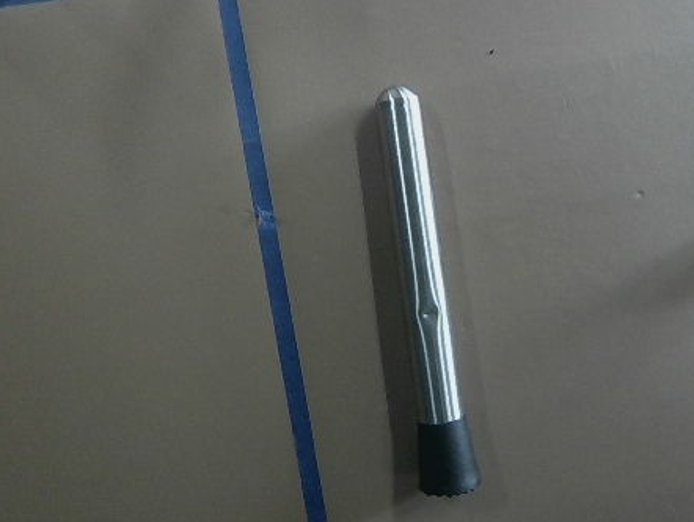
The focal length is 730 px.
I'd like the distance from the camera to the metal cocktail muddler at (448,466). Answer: 36.7 cm
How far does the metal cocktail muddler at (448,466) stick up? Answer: 2.2 cm
